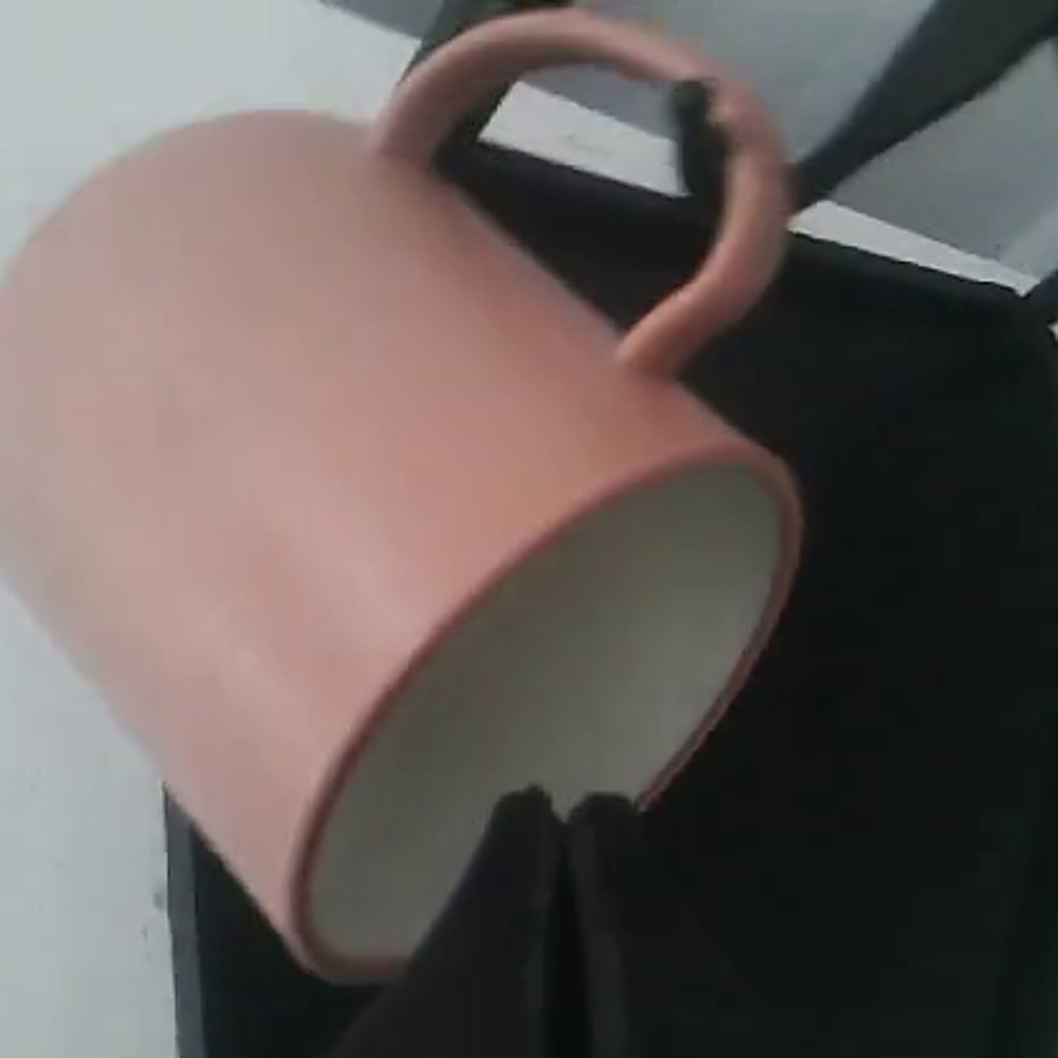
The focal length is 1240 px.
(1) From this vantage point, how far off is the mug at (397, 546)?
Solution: Approx. 12.9 centimeters
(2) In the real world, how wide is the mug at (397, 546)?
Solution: Approx. 9.7 centimeters
